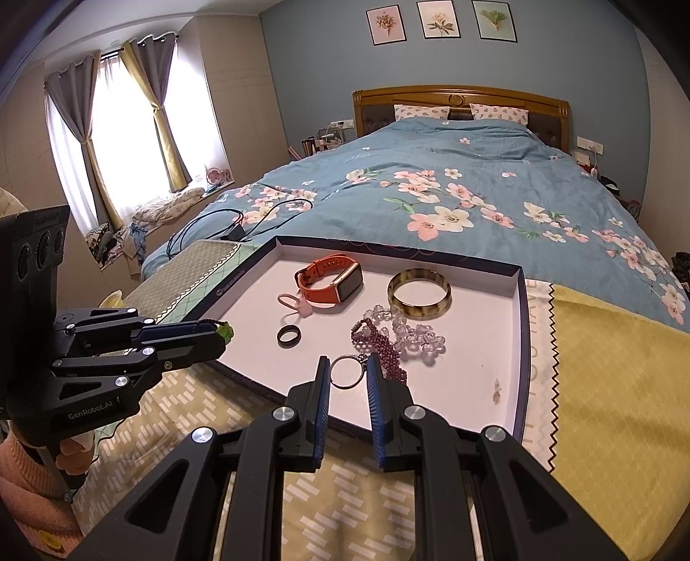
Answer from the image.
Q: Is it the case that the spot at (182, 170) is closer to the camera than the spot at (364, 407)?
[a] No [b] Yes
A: a
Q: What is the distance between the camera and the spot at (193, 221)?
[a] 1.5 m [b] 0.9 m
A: b
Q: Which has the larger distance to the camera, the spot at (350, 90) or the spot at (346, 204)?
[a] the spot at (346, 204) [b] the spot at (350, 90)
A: b
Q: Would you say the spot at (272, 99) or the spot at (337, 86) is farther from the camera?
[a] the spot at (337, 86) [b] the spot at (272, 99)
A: b
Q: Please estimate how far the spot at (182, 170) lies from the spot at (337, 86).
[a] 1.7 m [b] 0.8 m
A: a
